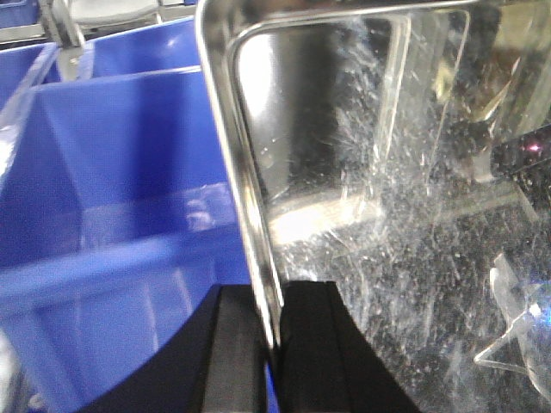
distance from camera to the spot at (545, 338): 0.205 metres.
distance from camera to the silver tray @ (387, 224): 0.186 metres.
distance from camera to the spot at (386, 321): 0.183 metres.
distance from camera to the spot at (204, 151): 0.618 metres.
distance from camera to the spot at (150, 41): 0.822 metres.
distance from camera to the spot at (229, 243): 0.260 metres.
